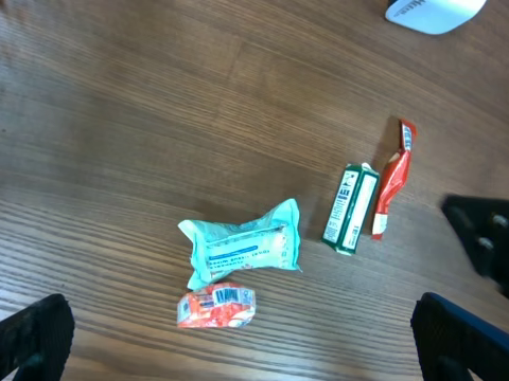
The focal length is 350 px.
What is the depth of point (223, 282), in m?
0.376
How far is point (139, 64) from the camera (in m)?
0.329
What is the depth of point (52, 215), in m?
0.323
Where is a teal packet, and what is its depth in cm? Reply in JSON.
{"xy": [257, 243], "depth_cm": 33.6}
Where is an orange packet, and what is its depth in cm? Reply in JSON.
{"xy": [218, 307], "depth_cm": 33.0}
